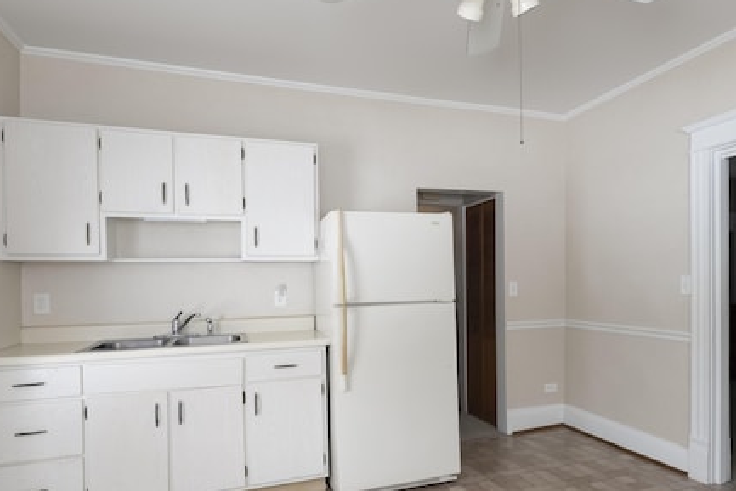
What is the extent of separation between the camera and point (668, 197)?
315 centimetres

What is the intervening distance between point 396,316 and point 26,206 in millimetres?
2134

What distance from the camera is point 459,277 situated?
498 cm

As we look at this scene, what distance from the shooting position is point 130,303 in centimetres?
323

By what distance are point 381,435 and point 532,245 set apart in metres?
2.17

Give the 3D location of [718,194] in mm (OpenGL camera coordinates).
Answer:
(2151, 311, -2825)

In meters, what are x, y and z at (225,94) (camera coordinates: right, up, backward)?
(-0.95, 1.02, -3.52)

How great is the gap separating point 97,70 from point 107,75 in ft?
0.20

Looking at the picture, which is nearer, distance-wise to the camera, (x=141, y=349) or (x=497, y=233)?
(x=141, y=349)

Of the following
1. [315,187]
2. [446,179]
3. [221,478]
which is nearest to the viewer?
[221,478]

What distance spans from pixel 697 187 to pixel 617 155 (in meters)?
0.80

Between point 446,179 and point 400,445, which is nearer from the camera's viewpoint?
point 400,445

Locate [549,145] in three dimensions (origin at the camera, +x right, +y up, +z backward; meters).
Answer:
(1.61, 0.87, -4.21)

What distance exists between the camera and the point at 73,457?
8.37 feet

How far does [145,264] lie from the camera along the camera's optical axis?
10.8ft

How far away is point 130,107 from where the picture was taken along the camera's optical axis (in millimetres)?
3350

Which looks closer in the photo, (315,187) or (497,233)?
(315,187)

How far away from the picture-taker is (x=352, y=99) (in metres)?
3.76

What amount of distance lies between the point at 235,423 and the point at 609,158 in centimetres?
329

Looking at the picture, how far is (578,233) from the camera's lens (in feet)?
13.2

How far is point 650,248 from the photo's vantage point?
328 centimetres

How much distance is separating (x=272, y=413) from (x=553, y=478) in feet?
5.99

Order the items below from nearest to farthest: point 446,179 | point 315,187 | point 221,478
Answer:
point 221,478 → point 315,187 → point 446,179
